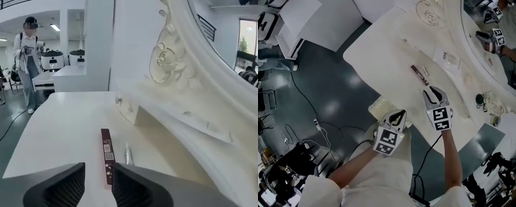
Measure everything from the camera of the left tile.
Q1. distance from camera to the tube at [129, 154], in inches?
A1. 7.4 in

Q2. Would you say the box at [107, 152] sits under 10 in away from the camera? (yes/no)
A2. yes

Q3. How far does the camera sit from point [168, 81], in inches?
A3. 12.3 in

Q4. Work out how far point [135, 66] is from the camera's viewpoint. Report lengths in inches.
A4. 21.5 in

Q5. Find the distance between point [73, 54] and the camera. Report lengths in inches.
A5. 78.7 in

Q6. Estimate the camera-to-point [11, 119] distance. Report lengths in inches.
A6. 39.2 in

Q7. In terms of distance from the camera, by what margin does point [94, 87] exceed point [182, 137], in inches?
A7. 35.3 in

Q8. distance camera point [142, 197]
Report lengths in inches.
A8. 2.4 in

